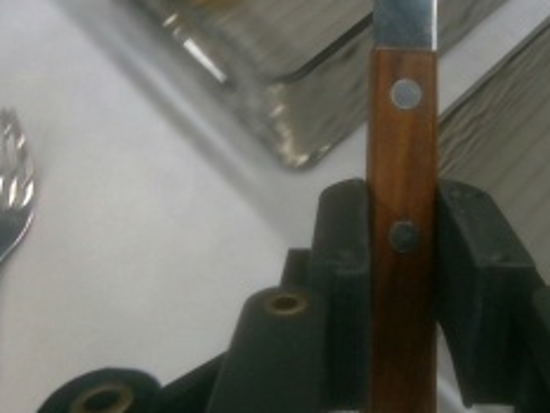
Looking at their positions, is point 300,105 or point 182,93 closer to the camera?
point 300,105

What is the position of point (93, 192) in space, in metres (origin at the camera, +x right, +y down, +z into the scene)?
(-0.079, -0.007, 0.241)

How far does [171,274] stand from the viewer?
0.224 meters

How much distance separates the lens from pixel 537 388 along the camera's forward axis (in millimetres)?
63

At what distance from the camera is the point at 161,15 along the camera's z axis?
228 mm

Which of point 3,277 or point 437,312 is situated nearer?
point 437,312

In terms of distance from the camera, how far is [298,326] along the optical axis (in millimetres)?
64

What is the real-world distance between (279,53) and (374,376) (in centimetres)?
19.8

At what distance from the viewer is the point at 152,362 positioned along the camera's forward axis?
0.213m

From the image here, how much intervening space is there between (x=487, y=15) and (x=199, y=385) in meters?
0.247

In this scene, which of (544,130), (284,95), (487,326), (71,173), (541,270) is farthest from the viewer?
(71,173)

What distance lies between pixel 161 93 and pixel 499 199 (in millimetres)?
166

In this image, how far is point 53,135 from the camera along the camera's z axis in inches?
9.97

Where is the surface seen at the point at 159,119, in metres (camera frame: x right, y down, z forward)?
(-0.053, -0.041, 0.251)

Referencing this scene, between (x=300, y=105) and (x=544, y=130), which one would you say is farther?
(x=544, y=130)

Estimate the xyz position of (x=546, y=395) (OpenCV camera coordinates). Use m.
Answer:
(0.034, 0.024, 0.061)

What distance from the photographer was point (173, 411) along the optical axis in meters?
0.064

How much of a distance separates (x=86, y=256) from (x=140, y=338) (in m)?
0.044

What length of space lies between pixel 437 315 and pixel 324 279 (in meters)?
0.027

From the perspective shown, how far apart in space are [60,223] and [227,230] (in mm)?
72

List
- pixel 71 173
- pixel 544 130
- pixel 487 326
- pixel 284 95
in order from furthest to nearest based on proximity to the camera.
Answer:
pixel 71 173 > pixel 544 130 > pixel 284 95 > pixel 487 326

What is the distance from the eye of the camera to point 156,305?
221 mm

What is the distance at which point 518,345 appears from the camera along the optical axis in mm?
68
